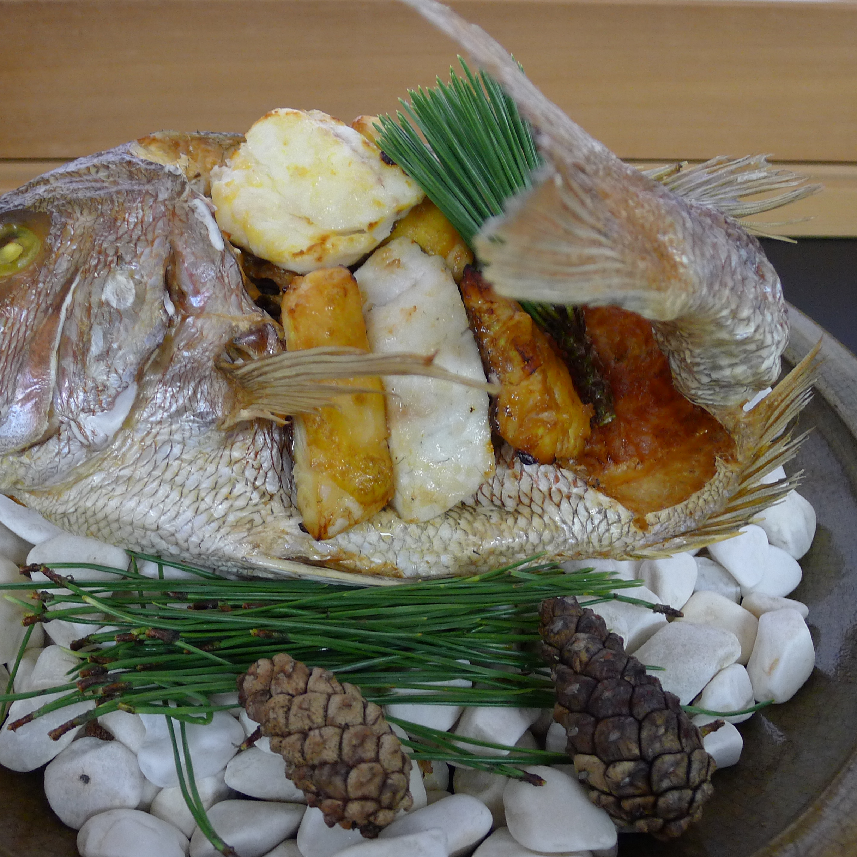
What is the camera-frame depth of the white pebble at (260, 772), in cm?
22.6
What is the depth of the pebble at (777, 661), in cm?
24.8
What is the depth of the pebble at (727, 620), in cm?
25.5
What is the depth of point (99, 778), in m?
0.206
